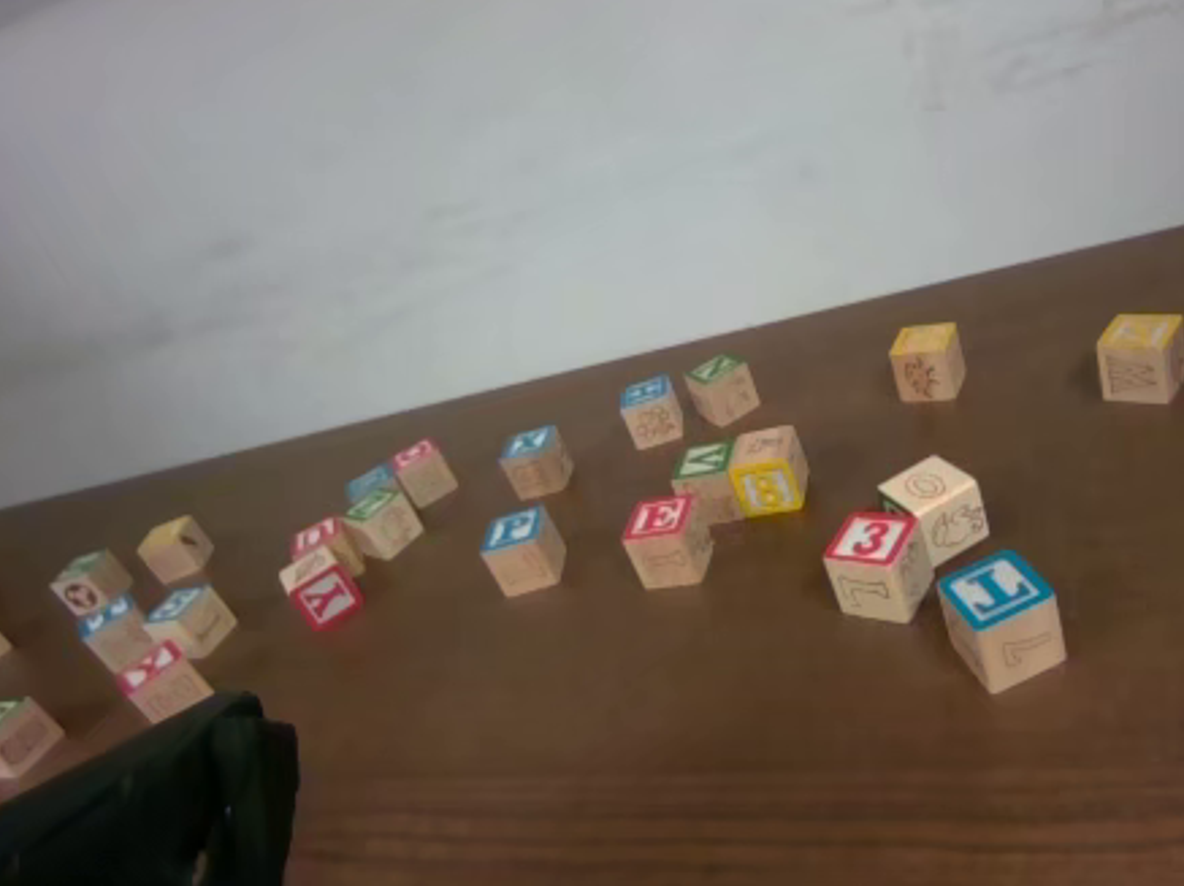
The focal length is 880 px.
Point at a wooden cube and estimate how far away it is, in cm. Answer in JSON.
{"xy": [1142, 345], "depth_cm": 40.3}
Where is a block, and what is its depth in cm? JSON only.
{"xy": [998, 600], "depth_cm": 29.7}
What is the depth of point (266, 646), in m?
0.495
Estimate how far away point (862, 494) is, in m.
0.428
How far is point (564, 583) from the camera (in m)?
0.447
